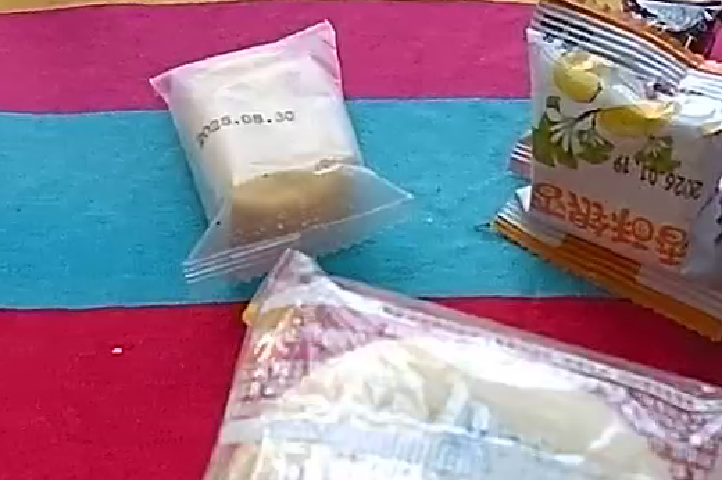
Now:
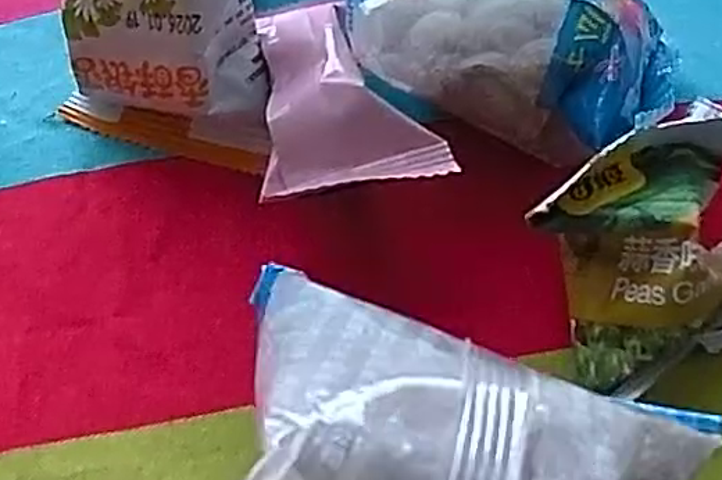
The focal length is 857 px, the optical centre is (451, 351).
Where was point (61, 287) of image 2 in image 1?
hidden
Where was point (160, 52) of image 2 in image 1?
[647, 205]
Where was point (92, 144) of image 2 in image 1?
[532, 267]
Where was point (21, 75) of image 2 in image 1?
[442, 167]
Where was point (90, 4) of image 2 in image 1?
[573, 135]
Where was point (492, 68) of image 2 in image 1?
out of view
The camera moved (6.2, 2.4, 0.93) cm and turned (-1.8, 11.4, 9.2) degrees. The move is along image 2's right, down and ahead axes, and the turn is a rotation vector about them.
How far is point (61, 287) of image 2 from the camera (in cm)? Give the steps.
In image 1: hidden, so can't triangulate
Estimated depth ≈ 17.0 cm
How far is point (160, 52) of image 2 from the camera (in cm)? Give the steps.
In image 1: (647, 205)
Lens distortion: too large to triangulate
Estimated depth ≈ 16.7 cm
